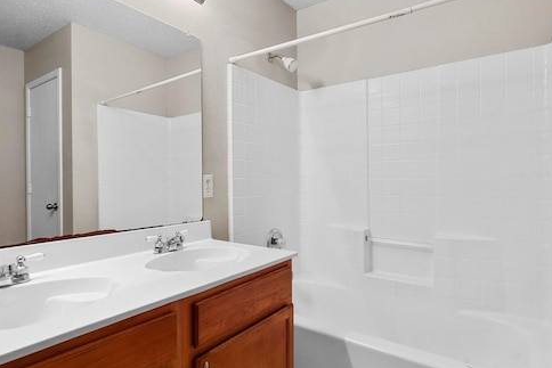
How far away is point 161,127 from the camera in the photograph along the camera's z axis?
1550mm

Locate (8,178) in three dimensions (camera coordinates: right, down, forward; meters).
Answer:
(-0.87, -0.02, 1.06)

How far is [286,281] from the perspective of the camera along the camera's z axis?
55.6 inches

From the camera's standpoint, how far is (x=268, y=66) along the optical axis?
2190mm

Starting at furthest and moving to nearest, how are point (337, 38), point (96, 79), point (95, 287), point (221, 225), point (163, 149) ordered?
point (337, 38) > point (221, 225) > point (163, 149) > point (96, 79) > point (95, 287)

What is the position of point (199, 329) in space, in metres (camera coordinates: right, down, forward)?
(-0.22, 0.42, 0.98)

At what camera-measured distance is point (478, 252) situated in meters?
1.93

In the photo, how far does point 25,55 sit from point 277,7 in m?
1.68

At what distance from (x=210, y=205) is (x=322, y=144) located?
39.8 inches

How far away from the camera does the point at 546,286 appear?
178 centimetres

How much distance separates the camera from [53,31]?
1.16 m

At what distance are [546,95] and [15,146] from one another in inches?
91.5

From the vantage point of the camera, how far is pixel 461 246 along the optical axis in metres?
1.96

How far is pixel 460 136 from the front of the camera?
198 centimetres

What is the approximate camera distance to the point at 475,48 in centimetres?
196

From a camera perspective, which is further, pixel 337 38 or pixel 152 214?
pixel 337 38

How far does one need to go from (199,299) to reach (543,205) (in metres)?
1.76

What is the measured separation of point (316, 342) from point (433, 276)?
0.85 metres

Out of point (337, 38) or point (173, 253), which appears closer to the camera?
point (173, 253)

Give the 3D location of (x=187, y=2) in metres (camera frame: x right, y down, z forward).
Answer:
(-0.44, -0.90, 1.66)

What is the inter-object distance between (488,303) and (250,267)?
144 centimetres

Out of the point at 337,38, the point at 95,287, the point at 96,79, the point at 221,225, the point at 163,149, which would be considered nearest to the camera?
the point at 95,287

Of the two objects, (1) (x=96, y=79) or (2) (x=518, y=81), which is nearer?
(1) (x=96, y=79)
